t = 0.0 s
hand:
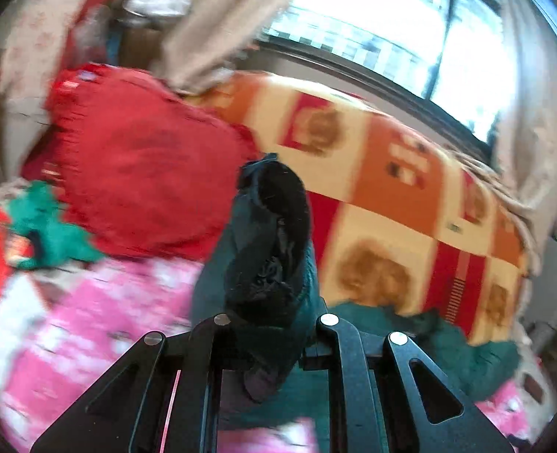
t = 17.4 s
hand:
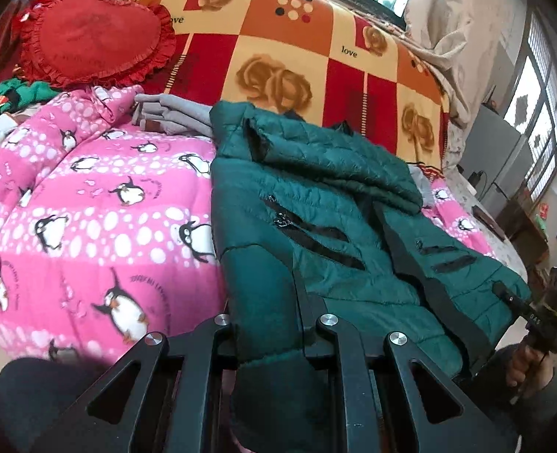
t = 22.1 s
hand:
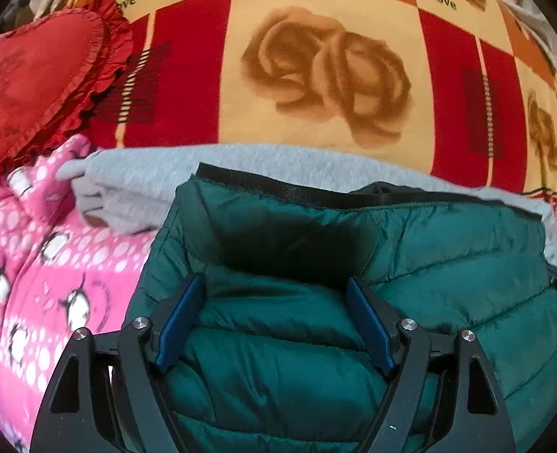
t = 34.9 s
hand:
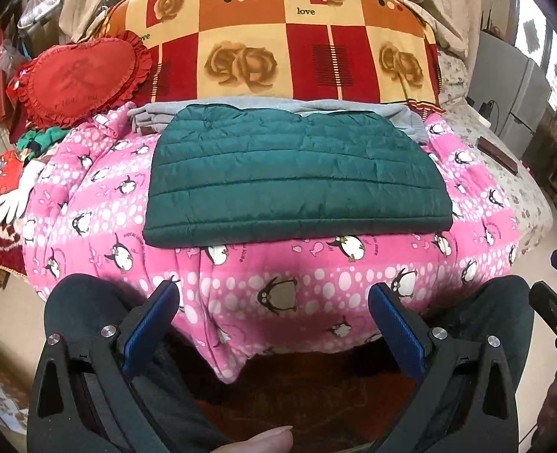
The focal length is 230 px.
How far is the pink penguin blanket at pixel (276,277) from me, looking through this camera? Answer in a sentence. From the lens, the pink penguin blanket at pixel (276,277) is about 275 mm away.
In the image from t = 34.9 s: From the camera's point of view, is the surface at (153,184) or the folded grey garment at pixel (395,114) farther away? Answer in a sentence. Of the folded grey garment at pixel (395,114) and the surface at (153,184), the camera is farther from the folded grey garment at pixel (395,114).
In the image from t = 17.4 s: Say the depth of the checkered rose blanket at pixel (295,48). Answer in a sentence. The checkered rose blanket at pixel (295,48) is at a depth of 478 mm.
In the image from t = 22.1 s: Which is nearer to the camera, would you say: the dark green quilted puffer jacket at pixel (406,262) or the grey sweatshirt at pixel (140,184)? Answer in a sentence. Of the grey sweatshirt at pixel (140,184) and the dark green quilted puffer jacket at pixel (406,262), the one nearer the lens is the dark green quilted puffer jacket.
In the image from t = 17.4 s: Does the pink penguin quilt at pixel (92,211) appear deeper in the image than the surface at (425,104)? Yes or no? no
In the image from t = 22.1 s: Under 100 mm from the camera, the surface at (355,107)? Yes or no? no
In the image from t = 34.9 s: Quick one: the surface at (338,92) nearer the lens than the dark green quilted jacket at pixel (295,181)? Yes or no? no
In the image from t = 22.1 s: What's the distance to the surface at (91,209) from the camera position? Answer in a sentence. The camera is separated from the surface at (91,209) by 181 mm.
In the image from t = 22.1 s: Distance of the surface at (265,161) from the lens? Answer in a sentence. The estimated depth of the surface at (265,161) from the camera is 215 mm.
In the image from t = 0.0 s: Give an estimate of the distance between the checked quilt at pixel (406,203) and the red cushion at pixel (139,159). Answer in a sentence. Measured point to point, the checked quilt at pixel (406,203) and the red cushion at pixel (139,159) are 543 mm apart.
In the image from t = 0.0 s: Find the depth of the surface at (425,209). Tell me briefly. The surface at (425,209) sits 467 mm from the camera.
